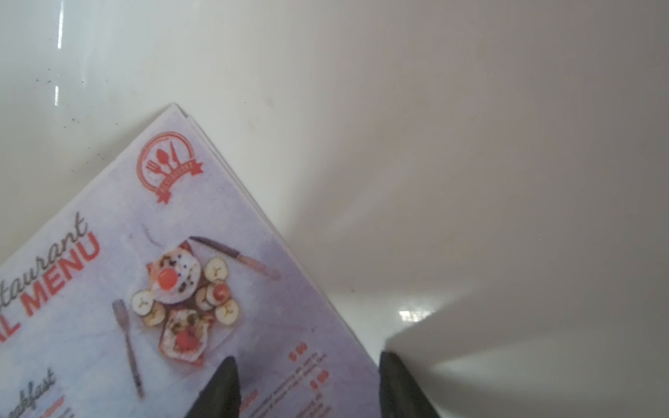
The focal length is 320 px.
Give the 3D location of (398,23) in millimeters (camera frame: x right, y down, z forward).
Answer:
(13, -37, 67)

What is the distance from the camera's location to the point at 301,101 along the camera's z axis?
8.6 cm

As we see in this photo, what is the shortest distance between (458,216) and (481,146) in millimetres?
16

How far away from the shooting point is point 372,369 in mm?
99

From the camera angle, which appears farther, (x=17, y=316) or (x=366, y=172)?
(x=17, y=316)

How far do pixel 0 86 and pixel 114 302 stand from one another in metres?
0.10

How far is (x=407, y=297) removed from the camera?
0.297 feet

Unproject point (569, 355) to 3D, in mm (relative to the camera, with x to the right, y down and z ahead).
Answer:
(50, 29, 75)

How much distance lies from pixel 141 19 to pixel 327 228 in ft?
0.30

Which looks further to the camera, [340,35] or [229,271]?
[229,271]

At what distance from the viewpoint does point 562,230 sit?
6.6cm

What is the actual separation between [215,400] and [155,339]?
0.133ft

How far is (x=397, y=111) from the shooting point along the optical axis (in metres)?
0.07

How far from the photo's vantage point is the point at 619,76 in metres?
0.05

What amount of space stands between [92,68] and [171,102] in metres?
0.04

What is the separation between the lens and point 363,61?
2.91 inches

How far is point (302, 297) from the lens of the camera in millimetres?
102

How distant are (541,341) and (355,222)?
49 millimetres

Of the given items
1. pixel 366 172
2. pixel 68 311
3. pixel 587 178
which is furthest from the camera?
pixel 68 311

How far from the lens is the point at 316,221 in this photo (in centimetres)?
9.8

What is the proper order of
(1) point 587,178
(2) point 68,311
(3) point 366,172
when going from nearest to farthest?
(1) point 587,178 < (3) point 366,172 < (2) point 68,311

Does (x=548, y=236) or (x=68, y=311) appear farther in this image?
(x=68, y=311)

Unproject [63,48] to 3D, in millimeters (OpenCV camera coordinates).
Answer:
(-108, -60, 118)
